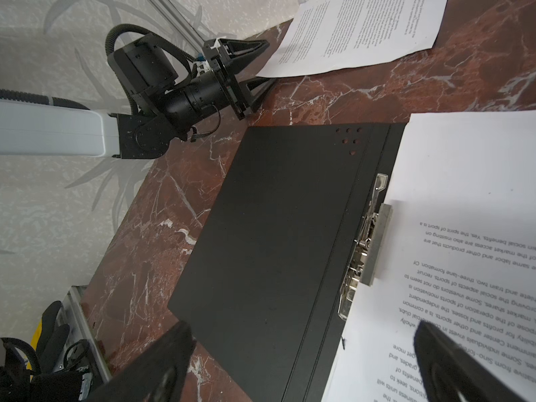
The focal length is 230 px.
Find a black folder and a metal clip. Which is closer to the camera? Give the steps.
Black folder: at (256, 296), depth ≈ 26.7 cm
Metal clip: at (367, 242), depth ≈ 21.6 cm
Comparison: 21.6 < 26.7
Answer: metal clip
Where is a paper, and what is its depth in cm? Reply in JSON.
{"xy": [341, 34], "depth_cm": 37.3}
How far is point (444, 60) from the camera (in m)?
0.254
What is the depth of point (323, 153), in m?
0.294
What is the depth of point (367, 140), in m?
0.267
